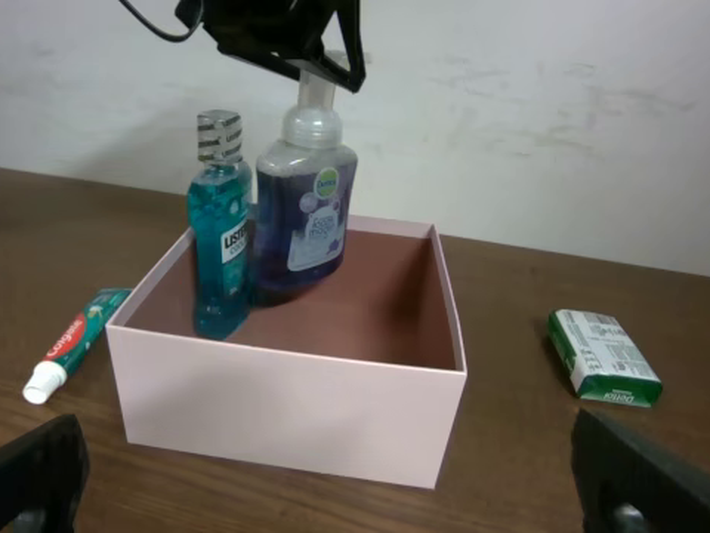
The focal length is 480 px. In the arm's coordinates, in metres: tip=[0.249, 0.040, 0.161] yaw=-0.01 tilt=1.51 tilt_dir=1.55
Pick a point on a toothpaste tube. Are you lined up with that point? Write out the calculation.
Toothpaste tube: pixel (59, 363)
Where the gripper would land if it went straight down: below the picture
Offset right in the picture ≈ -0.170 m
Offset up in the picture ≈ 0.194 m
Picture right, in the arm's axes = (cos(yaw), sin(yaw)) = (cos(-0.01), sin(-0.01)) = (1.000, -0.010)
Picture up, in the arm's axes = (-sin(yaw), cos(yaw)) = (0.010, 1.000)
Move = offset right · picture right + offset up · picture up = -0.170 · (1.000, -0.010) + 0.194 · (0.010, 1.000) = (-0.168, 0.196) m
Target = tip + move = (0.249, 0.040) + (-0.168, 0.196) = (0.081, 0.236) m
Distance to move = √((-0.168)² + 0.196²) = 0.258 m
Lined up (within 0.02 m)? 0.258 ≥ 0.02, so no
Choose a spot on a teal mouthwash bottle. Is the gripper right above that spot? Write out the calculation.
Teal mouthwash bottle: pixel (221, 185)
Where the gripper would land if it went straight down: below the picture
Offset right in the picture ≈ -0.065 m
Offset up in the picture ≈ 0.252 m
Picture right, in the arm's axes = (cos(yaw), sin(yaw)) = (cos(-0.01), sin(-0.01)) = (1.000, -0.010)
Picture up, in the arm's axes = (-sin(yaw), cos(yaw)) = (0.010, 1.000)
Move = offset right · picture right + offset up · picture up = -0.065 · (1.000, -0.010) + 0.252 · (0.010, 1.000) = (-0.062, 0.253) m
Target = tip + move = (0.249, 0.040) + (-0.062, 0.253) = (0.187, 0.293) m
Distance to move = √((-0.062)² + 0.253²) = 0.260 m
Lined up (within 0.02 m)? 0.260 ≥ 0.02, so no
